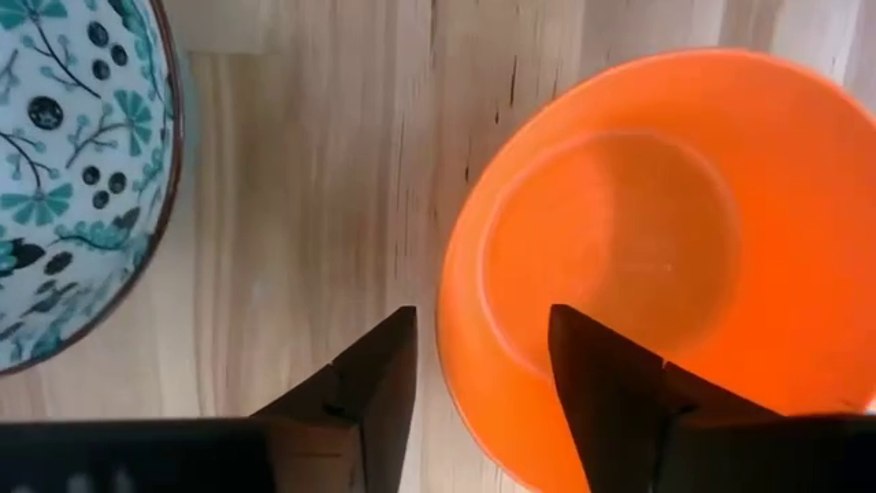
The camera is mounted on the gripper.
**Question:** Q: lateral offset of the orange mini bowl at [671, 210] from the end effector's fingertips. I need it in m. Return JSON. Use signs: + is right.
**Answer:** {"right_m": 0.060}

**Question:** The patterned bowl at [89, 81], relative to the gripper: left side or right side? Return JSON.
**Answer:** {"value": "left"}

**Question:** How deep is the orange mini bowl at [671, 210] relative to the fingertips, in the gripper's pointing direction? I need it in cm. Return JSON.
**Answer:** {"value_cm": 3.7}

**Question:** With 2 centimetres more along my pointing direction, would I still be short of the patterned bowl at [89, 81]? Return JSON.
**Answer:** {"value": true}

